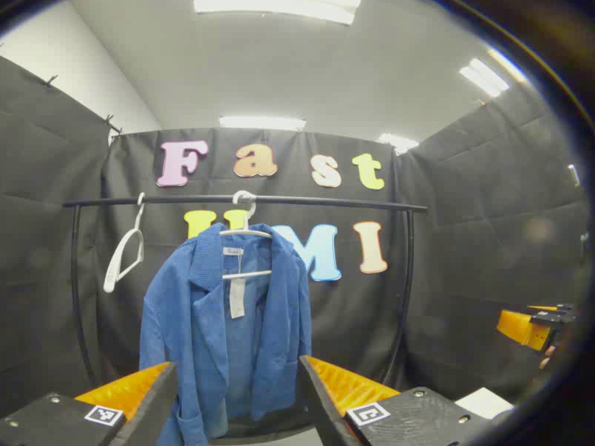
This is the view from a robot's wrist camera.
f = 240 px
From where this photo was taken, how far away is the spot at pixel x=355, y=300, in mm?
1131 mm

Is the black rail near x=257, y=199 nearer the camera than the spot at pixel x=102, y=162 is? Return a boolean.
true

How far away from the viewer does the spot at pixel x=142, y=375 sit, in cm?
8.5 cm

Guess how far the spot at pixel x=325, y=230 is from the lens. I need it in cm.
119.7 cm

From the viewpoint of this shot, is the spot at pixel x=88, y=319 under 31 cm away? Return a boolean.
false

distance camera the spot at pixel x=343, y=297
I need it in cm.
111.6 cm

